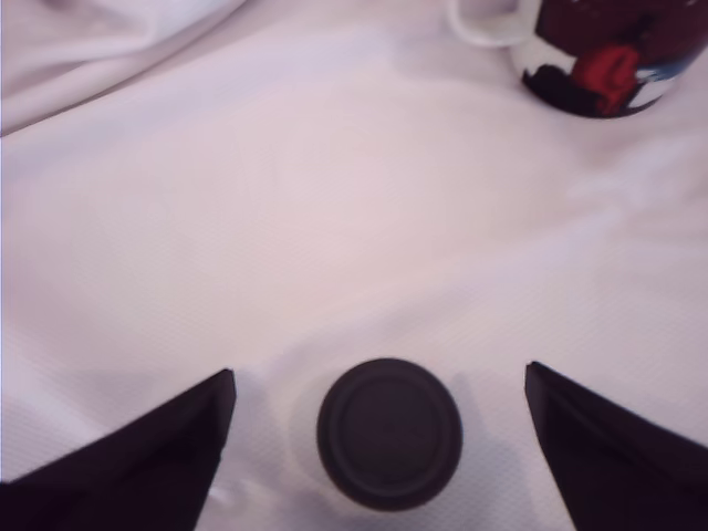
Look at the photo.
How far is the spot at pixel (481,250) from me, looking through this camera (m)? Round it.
The depth is 0.18 m.
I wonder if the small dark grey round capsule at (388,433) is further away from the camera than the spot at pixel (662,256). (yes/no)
No.
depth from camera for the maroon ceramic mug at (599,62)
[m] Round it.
It's about 0.18 m away.
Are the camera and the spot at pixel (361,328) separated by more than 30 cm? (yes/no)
No.
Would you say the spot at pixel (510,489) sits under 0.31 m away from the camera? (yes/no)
Yes.
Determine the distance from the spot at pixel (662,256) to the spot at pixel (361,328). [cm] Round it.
11 cm
